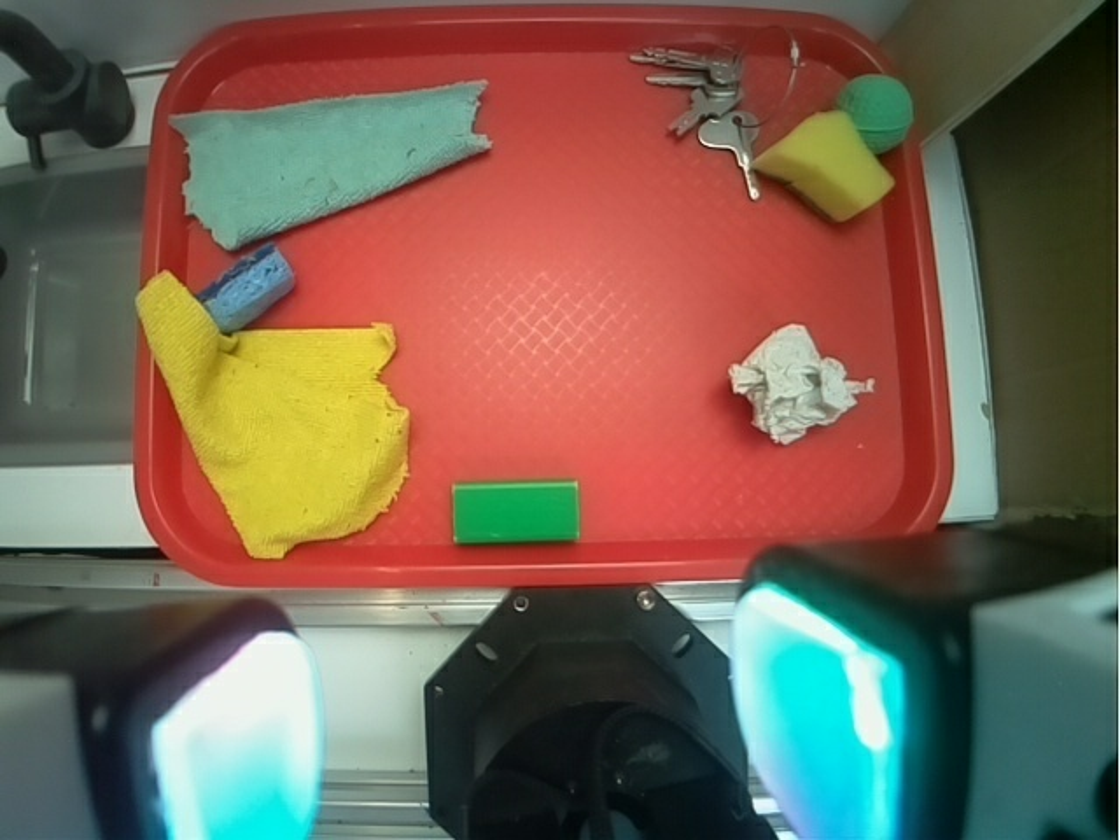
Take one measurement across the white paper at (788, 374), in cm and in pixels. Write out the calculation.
Actual size: about 5.3 cm
Edges: (761, 341), (831, 424)
Size in the image = sqrt((831 - 761)^2 + (424 - 341)^2) = 109 px
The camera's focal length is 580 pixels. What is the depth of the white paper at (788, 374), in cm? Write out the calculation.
Depth = focal length * actual size / size in the image = 580 * 5.3 / 109 = 28.2 cm
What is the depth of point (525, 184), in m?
0.30
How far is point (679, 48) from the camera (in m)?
0.31
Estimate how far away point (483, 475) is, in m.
0.29
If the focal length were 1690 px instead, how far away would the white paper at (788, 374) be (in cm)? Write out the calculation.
Depth = focal length * actual size / size in the image = 1690 * 5.3 / 109 = 82.2 cm
